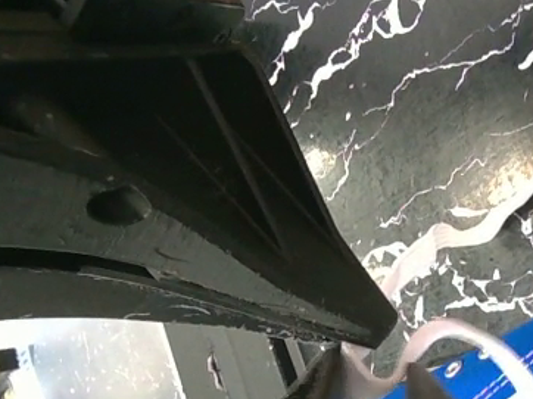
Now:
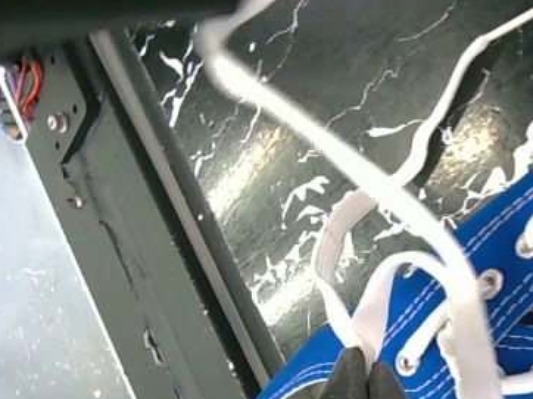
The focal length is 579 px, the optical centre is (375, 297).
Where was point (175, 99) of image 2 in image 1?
hidden
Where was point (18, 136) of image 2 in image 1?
hidden
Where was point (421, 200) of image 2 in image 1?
[495, 280]
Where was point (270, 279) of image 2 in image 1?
hidden
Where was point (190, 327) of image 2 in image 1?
[254, 359]
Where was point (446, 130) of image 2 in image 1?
[527, 221]
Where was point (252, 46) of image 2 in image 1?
[348, 116]
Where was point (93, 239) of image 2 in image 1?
hidden
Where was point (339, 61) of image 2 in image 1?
[430, 143]
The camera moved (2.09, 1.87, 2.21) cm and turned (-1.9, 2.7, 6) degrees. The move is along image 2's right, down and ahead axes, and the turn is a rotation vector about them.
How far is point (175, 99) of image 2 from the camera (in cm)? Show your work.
In image 1: hidden, so can't triangulate
Estimated depth ≈ 32.7 cm
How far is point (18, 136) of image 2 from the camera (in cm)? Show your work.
In image 1: hidden, so can't triangulate
Estimated depth ≈ 45.5 cm
